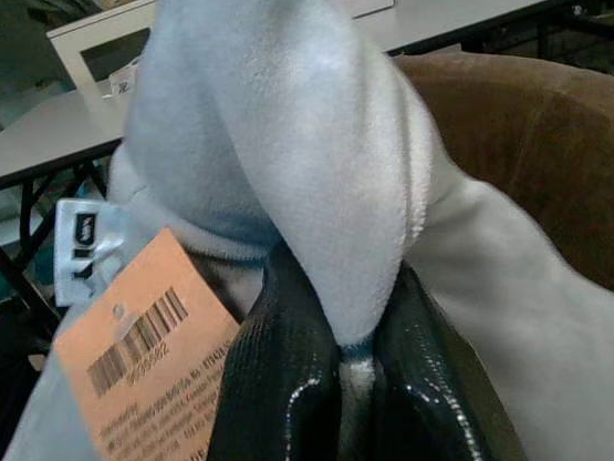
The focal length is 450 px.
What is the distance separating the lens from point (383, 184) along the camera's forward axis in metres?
0.071

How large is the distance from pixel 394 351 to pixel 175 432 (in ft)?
0.198

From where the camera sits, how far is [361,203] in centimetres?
6.9

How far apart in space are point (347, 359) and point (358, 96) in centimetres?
4.2

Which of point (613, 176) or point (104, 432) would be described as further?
point (613, 176)

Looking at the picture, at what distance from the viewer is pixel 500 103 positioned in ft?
1.893

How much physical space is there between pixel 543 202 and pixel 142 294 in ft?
1.744

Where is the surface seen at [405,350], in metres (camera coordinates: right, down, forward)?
(0.014, 0.017, 0.064)

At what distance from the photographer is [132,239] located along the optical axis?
0.400ft

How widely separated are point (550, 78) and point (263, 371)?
624 mm

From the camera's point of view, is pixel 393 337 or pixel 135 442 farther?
pixel 135 442

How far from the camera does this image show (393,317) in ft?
0.221

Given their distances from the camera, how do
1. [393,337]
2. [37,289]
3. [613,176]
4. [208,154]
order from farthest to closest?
1. [37,289]
2. [613,176]
3. [208,154]
4. [393,337]

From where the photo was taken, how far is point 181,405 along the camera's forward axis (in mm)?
100

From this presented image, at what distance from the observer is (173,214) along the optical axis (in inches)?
4.49

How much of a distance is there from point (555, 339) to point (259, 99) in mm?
109

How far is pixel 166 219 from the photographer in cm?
11.5

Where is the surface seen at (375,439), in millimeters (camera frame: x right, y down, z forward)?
(10, 31, 69)

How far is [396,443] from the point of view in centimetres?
6.4

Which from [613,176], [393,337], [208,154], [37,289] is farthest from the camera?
[37,289]

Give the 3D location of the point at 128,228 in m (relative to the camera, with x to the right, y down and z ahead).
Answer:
(-0.050, -0.001, 0.123)

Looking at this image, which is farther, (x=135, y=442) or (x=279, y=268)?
(x=135, y=442)
